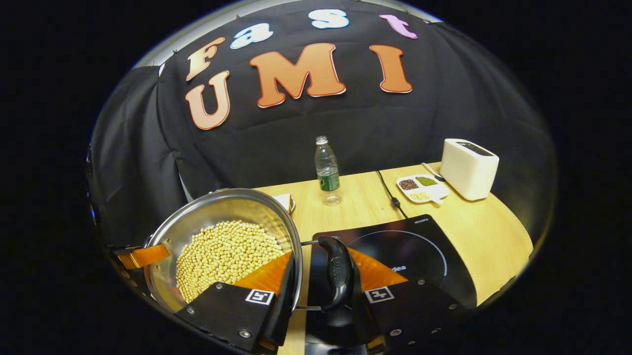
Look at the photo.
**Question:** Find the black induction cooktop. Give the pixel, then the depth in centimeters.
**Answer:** x=419, y=251, 20.8 cm

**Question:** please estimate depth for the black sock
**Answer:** no black sock visible

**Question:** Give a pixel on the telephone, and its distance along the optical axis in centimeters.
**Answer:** can't see any telephone

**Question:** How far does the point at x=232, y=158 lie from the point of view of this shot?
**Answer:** 71.0 cm

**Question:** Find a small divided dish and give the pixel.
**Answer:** x=422, y=187

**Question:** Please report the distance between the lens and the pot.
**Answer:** 22.3 cm

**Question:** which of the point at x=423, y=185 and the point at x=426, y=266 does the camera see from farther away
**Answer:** the point at x=423, y=185

